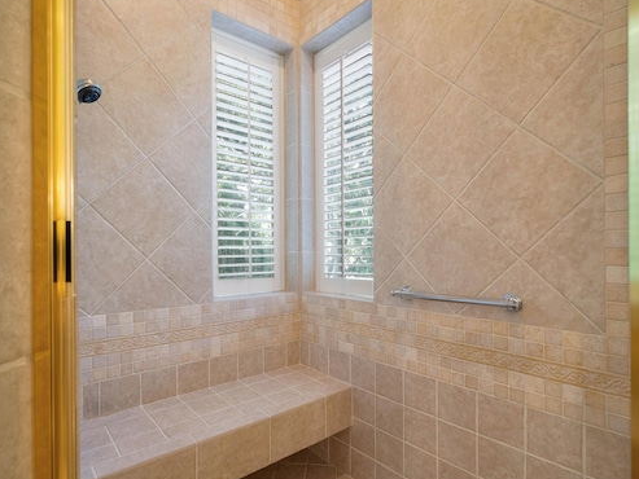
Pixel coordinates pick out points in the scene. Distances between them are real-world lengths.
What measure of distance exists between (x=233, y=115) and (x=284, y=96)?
1.23 ft

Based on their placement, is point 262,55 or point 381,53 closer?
point 381,53

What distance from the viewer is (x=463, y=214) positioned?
136 centimetres

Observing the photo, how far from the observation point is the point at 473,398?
1.31 metres

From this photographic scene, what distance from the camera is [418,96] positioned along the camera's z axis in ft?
4.94

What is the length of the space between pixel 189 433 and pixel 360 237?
1130 millimetres

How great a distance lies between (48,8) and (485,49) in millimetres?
1343

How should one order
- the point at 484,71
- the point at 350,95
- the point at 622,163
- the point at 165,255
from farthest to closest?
1. the point at 350,95
2. the point at 165,255
3. the point at 484,71
4. the point at 622,163

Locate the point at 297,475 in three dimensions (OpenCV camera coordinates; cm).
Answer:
(-11, 119, 179)

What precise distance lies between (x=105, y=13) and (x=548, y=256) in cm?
187

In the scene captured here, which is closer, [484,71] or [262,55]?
[484,71]

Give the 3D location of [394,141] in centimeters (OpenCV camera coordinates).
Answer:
(32, -42, 160)

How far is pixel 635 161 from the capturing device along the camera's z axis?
1.88 ft

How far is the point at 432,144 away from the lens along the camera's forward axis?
57.3 inches

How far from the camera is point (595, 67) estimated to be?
107cm

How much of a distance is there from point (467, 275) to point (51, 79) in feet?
4.30

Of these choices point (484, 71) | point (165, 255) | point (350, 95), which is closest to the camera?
point (484, 71)

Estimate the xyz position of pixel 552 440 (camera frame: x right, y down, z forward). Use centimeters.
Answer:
(71, 62, 114)

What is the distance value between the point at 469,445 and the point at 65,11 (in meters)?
1.58

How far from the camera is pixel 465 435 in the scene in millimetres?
1328

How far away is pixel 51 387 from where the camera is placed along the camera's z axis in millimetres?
326

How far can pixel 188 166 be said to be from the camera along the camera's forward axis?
1.66m

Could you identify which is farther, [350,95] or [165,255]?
[350,95]
